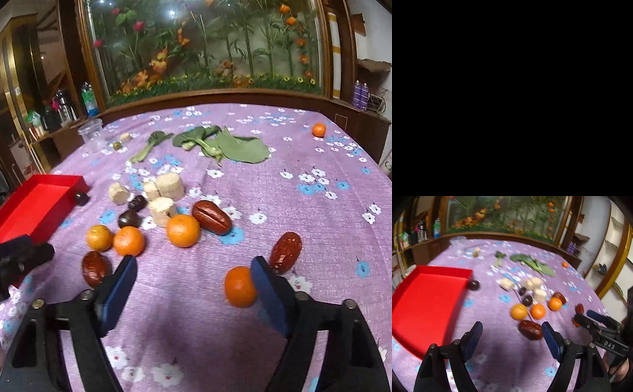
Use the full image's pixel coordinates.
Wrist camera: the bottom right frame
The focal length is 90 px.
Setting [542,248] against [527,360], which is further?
[542,248]

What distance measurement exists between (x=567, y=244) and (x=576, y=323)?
5.428ft

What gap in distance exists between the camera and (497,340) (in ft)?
0.49

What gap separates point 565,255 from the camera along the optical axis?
1.25 metres

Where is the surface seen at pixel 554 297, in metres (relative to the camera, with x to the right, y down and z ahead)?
(0.114, -0.001, 0.233)

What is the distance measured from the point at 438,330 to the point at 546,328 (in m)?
0.18

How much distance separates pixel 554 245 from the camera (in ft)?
4.09

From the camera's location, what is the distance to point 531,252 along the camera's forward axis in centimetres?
54.0

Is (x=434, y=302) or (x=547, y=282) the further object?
(x=547, y=282)

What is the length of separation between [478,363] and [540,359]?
106 mm

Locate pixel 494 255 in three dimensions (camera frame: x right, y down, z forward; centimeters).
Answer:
(-8.0, -19.2, 38.4)

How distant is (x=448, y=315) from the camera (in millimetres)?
152

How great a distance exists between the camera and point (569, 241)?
1171 mm

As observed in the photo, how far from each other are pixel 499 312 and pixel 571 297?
0.27m

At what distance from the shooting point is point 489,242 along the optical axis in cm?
50.9

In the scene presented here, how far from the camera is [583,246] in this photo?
1.17m

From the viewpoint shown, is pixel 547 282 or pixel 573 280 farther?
pixel 573 280

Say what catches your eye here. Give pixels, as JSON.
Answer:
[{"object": "red tray", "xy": [429, 294]}]
